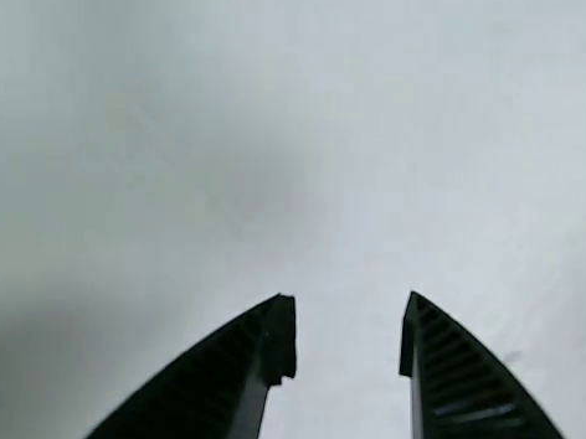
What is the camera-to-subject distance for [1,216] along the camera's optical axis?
0.198 m

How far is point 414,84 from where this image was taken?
0.228m

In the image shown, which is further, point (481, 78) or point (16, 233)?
point (481, 78)

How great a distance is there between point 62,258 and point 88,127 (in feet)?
0.163

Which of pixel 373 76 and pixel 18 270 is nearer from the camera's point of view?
pixel 18 270

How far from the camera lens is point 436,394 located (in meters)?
0.095

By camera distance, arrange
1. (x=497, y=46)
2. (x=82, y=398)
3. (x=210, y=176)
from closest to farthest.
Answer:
(x=82, y=398)
(x=210, y=176)
(x=497, y=46)

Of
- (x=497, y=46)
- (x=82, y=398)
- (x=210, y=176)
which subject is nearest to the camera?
(x=82, y=398)

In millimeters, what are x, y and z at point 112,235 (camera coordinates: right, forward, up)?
(-62, 199, -5)

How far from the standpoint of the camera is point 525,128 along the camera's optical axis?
0.749 ft

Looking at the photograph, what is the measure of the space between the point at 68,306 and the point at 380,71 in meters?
0.147

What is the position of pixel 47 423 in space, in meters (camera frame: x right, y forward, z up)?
(-0.076, 0.179, -0.064)

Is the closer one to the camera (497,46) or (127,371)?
(127,371)

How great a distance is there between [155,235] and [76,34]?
0.087 m

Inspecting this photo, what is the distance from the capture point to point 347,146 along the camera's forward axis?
8.51 inches

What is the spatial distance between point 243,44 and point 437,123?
84 mm

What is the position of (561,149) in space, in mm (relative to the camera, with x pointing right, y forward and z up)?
(111, 227, 29)

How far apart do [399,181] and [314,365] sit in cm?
7.6

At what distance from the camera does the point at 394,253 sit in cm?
20.4

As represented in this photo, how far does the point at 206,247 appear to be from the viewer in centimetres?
19.9

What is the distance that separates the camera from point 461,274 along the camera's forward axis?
0.669 ft

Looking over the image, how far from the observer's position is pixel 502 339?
0.198m

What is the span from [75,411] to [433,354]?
126 mm
